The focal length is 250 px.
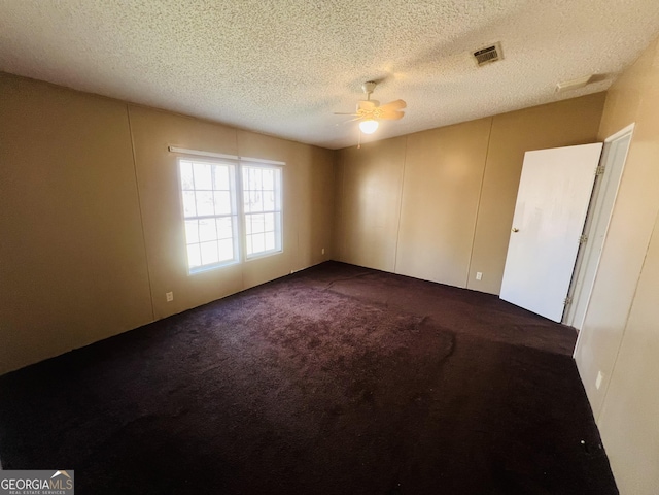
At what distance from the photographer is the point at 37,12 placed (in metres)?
1.30

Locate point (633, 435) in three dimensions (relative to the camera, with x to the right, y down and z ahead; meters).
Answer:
(1.52, 0.94, 1.26)

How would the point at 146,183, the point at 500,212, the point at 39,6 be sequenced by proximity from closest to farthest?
the point at 39,6
the point at 146,183
the point at 500,212

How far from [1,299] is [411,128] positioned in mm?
4898

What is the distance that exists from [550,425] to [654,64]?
255 centimetres

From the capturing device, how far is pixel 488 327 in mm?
2924

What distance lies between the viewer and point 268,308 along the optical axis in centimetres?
331

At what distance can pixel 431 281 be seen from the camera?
14.4 feet

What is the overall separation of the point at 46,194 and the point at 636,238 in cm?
432

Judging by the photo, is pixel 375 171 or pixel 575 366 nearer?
pixel 575 366

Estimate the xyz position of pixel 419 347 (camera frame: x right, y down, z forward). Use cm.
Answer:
(91, 100, 254)

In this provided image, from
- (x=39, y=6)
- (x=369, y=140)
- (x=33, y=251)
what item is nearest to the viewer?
(x=39, y=6)

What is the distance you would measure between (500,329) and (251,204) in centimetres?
370

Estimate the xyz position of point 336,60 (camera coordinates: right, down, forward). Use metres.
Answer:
(0.05, -1.40, 1.88)

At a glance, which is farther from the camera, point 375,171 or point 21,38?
point 375,171

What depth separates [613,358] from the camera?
5.29 ft

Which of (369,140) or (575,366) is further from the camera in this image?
(369,140)

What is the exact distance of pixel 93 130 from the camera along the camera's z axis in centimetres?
228

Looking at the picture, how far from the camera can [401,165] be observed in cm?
445

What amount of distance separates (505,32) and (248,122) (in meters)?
2.71

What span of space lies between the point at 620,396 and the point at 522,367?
0.83 meters

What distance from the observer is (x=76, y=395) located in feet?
6.09

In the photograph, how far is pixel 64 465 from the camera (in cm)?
138
